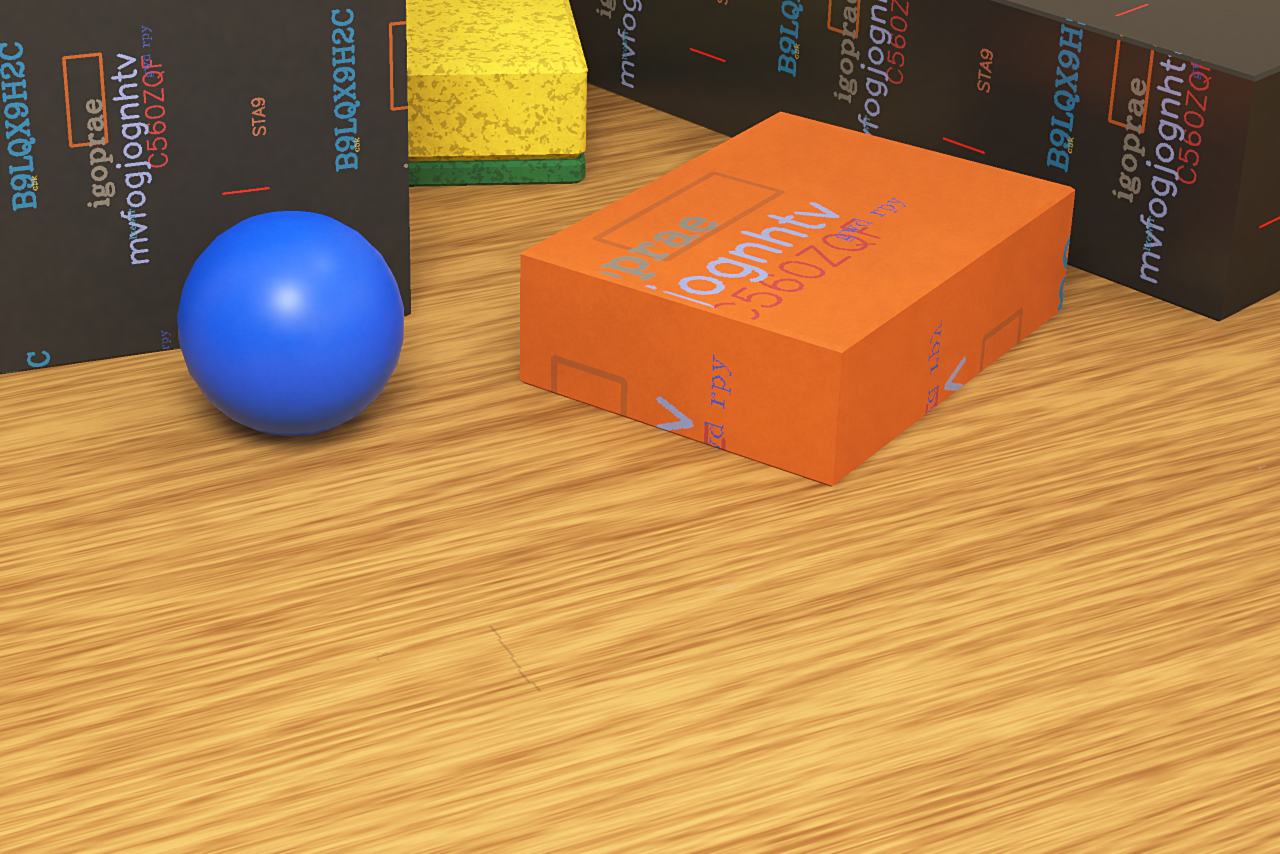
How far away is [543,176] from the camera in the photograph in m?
0.616

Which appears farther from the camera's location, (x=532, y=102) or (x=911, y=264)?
(x=532, y=102)

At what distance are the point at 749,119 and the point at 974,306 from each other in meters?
0.135

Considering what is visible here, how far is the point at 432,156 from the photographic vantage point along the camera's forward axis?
2.003ft

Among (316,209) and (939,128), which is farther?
(939,128)

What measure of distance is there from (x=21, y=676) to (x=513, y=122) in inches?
8.86

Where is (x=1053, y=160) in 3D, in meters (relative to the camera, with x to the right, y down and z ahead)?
(0.091, -0.059, 0.577)

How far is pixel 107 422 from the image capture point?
506mm

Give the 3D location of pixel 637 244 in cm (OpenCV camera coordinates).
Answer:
(0.0, -3.6, 51.6)

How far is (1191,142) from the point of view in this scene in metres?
0.549

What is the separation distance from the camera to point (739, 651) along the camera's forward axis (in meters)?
0.439

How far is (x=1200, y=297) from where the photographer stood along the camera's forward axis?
0.560 metres

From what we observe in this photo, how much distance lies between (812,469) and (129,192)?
14.6 centimetres

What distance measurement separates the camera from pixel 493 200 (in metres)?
0.609

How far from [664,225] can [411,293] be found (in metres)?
0.067

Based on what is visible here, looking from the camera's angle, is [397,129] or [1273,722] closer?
[1273,722]

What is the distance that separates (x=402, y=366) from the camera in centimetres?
53.1

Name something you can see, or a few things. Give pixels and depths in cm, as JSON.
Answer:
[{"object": "ball", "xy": [291, 323], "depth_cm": 47.7}]
